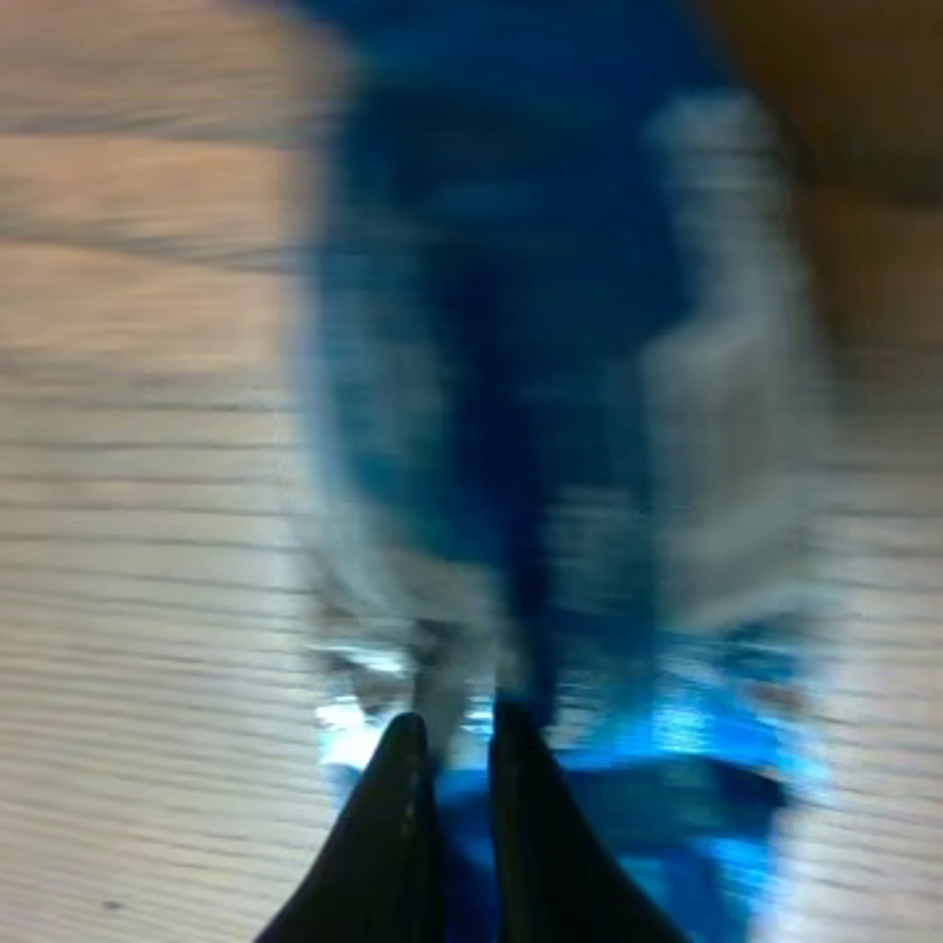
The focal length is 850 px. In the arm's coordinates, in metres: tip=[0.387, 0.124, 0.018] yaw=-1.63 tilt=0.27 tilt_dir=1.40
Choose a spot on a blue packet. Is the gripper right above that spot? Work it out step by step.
Blue packet: at (556, 514)
Spot straight below the gripper: (491, 632)
Gap right in the image ≈ 0.009 m
Gap up in the image ≈ 0.024 m
Image right, in the arm's axes = (cos(yaw), sin(yaw)) = (cos(-1.63), sin(-1.63)) = (-0.059, -0.998)
Image up, in the arm's axes = (-sin(yaw), cos(yaw)) = (0.998, -0.059)
Move = gap right · image right + gap up · image up = 0.009 · (-0.059, -0.998) + 0.024 · (0.998, -0.059) = (0.023, -0.010) m
New position = tip + move = (0.387, 0.124) + (0.023, -0.010) = (0.410, 0.114) m
Length of the move = √(0.023² + (-0.010)²) = 0.025 m
Lined up (within 0.02 m)? 0.025 ≥ 0.02, so no
